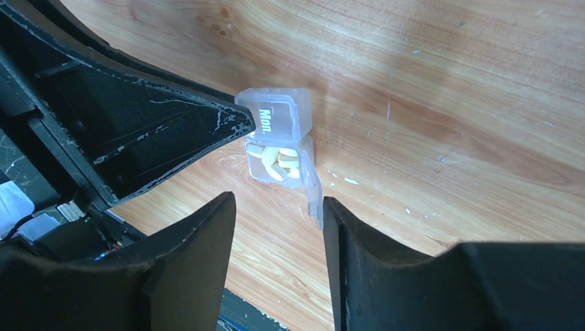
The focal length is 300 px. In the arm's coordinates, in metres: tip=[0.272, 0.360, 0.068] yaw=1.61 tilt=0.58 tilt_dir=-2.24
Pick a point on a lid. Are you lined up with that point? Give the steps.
Lid: at (311, 183)
Where the gripper would land: (306, 167)
Error right in the picture ≈ -0.002 m
Error up in the picture ≈ -0.018 m
Picture right, in the arm's axes = (cos(yaw), sin(yaw)) = (cos(1.61), sin(1.61)) = (-0.039, 0.999)
Picture up, in the arm's axes = (-sin(yaw), cos(yaw)) = (-0.999, -0.039)
Move = error right × picture right + error up × picture up = -0.002 × (-0.039, 0.999) + (-0.018) × (-0.999, -0.039) = (0.018, -0.001) m
Goal = tip + move = (0.272, 0.360) + (0.018, -0.001) = (0.290, 0.359) m
Length of the move = √(0.018² + (-0.001)²) = 0.018 m
Lined up (within 0.02 m)? 0.018 < 0.02, so yes
